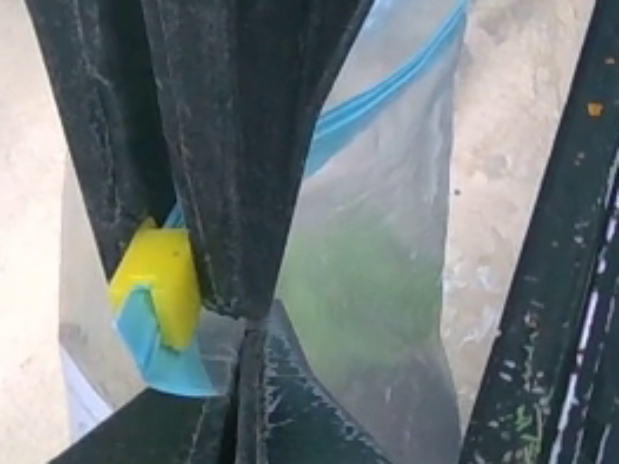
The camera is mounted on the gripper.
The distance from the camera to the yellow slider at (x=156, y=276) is 10.5 centimetres.
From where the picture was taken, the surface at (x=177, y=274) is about 10.7 centimetres away.
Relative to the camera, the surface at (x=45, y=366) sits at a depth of 39.3 centimetres.
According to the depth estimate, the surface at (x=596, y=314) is 41.8 centimetres from the camera.
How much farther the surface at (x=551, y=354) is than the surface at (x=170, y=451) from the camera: 32.5 centimetres.
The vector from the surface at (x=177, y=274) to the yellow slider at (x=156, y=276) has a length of 0.3 centimetres.
